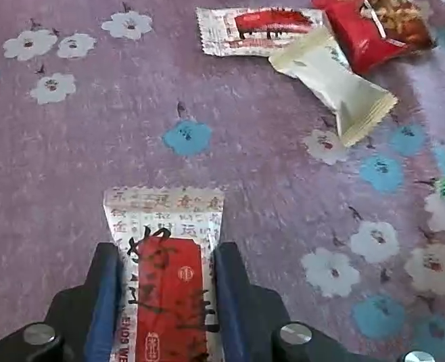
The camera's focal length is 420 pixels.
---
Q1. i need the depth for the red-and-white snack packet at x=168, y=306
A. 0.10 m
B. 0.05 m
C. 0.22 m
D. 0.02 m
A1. A. 0.10 m

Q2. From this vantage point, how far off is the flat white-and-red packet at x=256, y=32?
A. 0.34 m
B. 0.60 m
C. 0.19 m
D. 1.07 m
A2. C. 0.19 m

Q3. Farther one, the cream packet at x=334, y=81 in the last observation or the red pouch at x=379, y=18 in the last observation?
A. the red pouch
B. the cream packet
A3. A. the red pouch

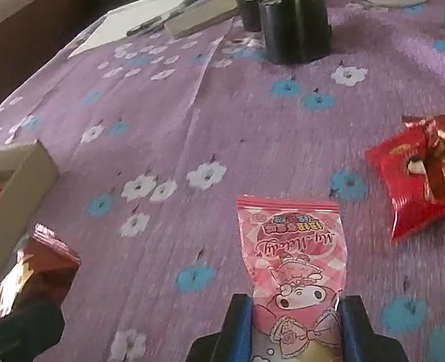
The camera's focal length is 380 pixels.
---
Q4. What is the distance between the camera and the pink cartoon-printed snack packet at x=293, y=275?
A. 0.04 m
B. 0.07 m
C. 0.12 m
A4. C. 0.12 m

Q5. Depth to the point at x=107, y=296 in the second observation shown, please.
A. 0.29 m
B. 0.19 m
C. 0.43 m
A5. B. 0.19 m

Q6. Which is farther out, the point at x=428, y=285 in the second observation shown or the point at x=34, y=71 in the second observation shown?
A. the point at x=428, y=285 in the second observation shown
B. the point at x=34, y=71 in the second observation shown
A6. B. the point at x=34, y=71 in the second observation shown

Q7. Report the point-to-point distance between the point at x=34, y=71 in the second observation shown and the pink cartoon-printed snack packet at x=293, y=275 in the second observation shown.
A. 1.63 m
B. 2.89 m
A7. A. 1.63 m

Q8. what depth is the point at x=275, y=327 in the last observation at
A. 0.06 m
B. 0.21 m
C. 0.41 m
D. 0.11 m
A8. D. 0.11 m

